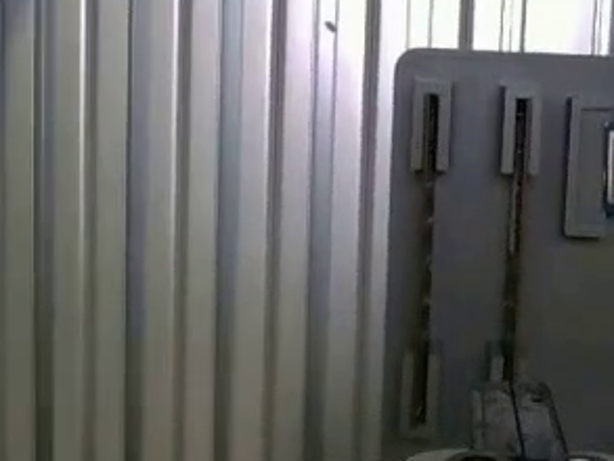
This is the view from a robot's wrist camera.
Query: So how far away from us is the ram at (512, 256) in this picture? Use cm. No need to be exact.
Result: The ram at (512, 256) sits about 34 cm away.
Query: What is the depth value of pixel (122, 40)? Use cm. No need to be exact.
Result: It's 36 cm away.
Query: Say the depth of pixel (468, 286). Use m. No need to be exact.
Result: 0.35 m from the camera.
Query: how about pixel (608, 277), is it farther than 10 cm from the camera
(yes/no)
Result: Yes
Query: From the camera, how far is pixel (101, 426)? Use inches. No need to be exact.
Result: I'd estimate 15 in.
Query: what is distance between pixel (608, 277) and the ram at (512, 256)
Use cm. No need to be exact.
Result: 4 cm
